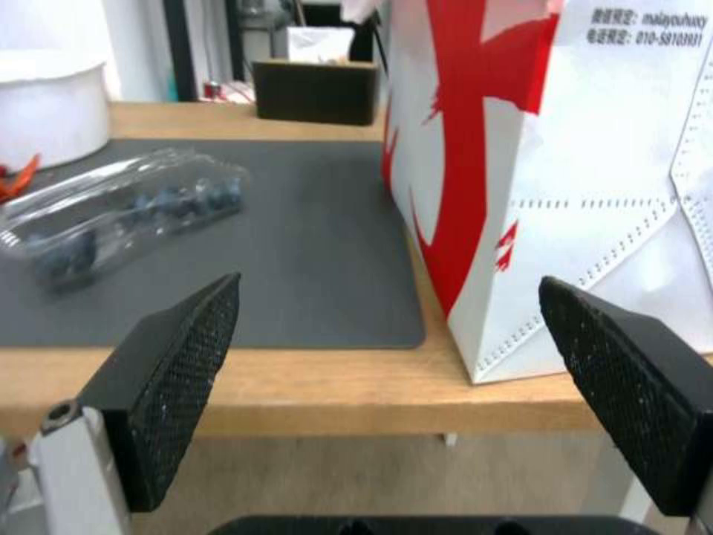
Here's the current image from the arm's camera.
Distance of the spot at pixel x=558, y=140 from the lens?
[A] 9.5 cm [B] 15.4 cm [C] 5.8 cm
B

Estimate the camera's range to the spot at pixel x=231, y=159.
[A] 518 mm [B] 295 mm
A

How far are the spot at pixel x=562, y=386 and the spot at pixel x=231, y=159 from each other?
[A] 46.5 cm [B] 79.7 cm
A

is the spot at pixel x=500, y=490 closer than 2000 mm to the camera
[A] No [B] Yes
B

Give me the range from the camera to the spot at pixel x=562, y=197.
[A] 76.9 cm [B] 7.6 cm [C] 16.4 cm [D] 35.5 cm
C

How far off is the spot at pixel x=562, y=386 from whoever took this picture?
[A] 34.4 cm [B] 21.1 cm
B

